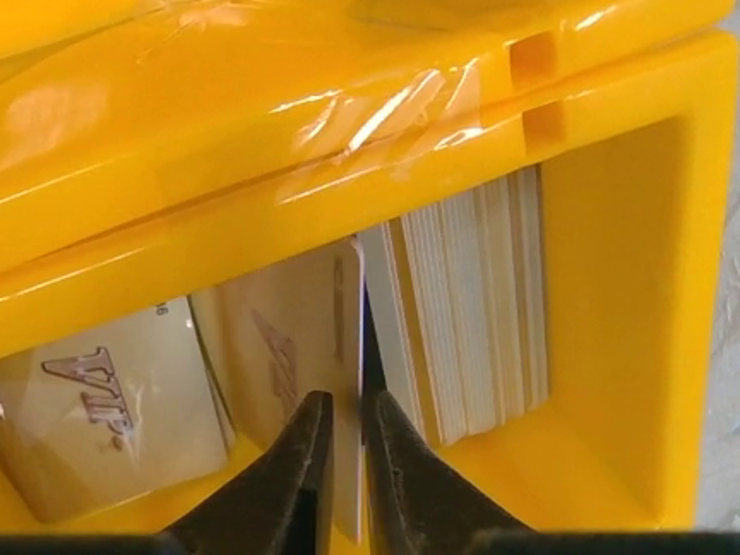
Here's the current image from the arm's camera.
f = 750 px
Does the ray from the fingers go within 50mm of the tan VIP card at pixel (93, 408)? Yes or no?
No
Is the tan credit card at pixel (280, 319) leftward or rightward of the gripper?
left
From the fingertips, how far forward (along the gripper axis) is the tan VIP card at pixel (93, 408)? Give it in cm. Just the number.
2.1
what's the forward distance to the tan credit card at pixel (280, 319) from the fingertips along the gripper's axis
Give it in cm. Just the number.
2.3
